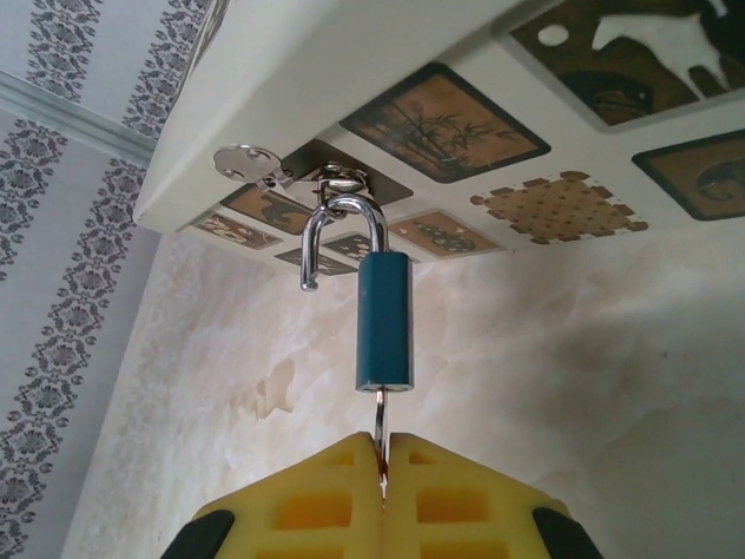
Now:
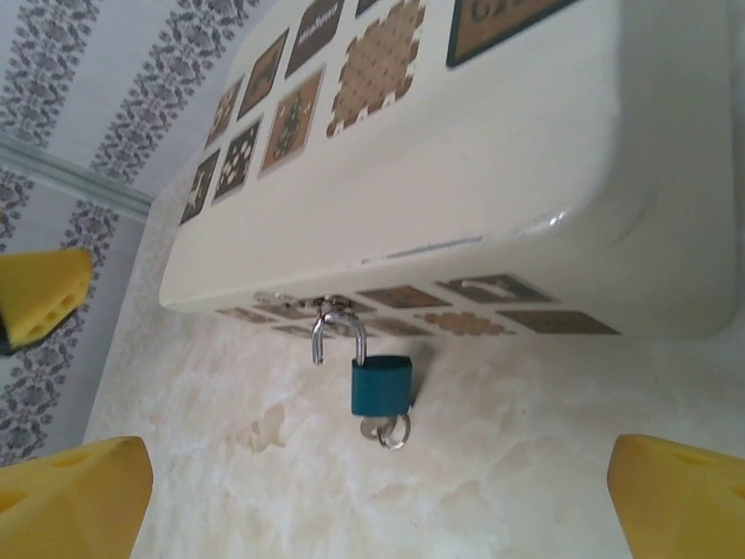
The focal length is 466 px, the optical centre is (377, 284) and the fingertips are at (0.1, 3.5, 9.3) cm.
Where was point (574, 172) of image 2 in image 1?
out of view
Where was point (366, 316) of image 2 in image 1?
[394, 213]
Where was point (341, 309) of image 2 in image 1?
[354, 191]
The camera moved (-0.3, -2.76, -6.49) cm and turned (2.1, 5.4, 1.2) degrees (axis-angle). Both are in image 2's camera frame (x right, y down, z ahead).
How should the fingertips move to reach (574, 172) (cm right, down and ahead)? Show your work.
Same point in image 1: out of view, so can't triangulate
Estimated depth ≈ 7.6 cm
Right of the camera = (x − centre x) × depth ÷ focal length = (574 − 377) × 7.6 ÷ 466 = 3.2 cm
Down from the camera = (y − centre y) × depth ÷ focal length = (172 − 284) × 7.6 ÷ 466 = -1.8 cm
Offset = (right, down, depth) − fingertips = (3.2, -1.8, 7.6) − (0.1, 3.5, 9.3) = (3.1, -5.3, -1.7) cm
Is that point where the fingertips would close? no
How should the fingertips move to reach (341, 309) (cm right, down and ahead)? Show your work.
Same point in image 1: (354, 191)
Lens distortion: small
Without the rotation = (354, 191) rotated by (-2.1, -5.4, -1.2) degrees = (308, 209)
Shift in y = 209 − 309 = -100 px
Pixels from centre = 209 − 284 = -75 px
Depth = (focal length × move down − pixels from centre × move ahead) ÷ shift = (466 × (-2.76) − (-75) × (-6.49)) ÷ (-100) = (-1286.16 − 486.75) ÷ (-100) = -1772.91 ÷ (-100) = 17.7 cm
Right of the camera = (x − centre x) × depth ÷ focal length = (341 − 377) × 17.7 ÷ 466 = -1.4 cm
Down from the camera = (y − centre y) × depth ÷ focal length = (309 − 284) × 17.7 ÷ 466 = 0.9 cm
Offset = (right, down, depth) − fingertips = (-1.4, 0.9, 17.7) − (0.1, 3.5, 9.3) = (-1.5, -2.6, 8.4) cm
Is that point where the fingertips would close? no
